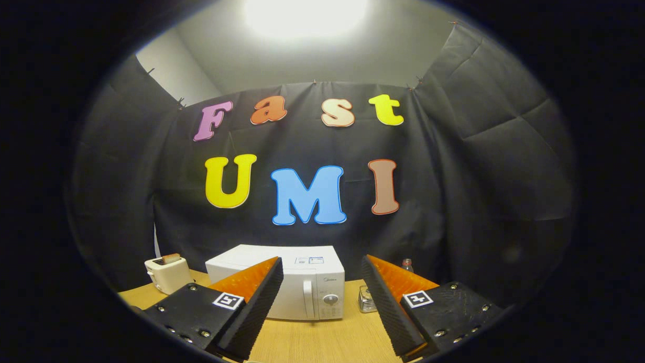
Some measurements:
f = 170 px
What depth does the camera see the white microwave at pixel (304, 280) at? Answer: ~35.0 cm
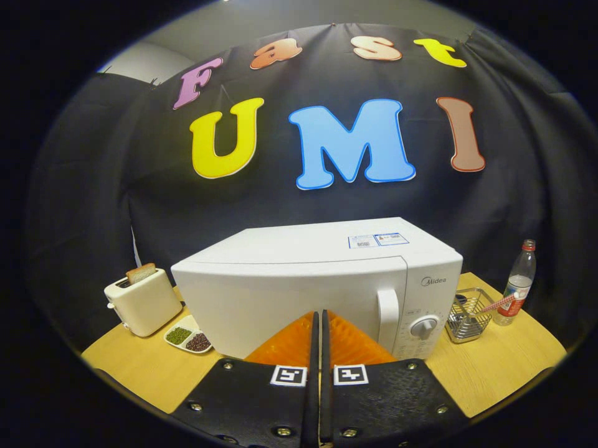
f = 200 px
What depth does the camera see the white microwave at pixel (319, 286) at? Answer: ~20.2 cm
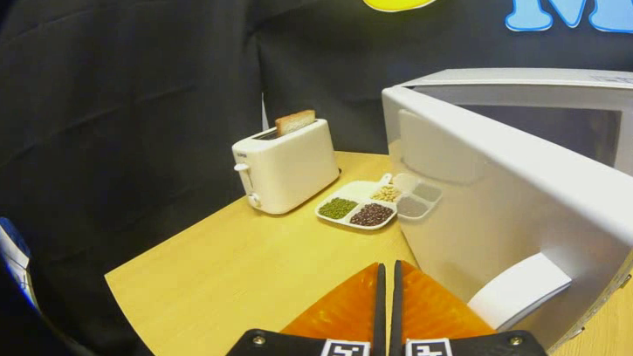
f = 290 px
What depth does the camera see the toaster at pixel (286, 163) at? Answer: ~56.3 cm
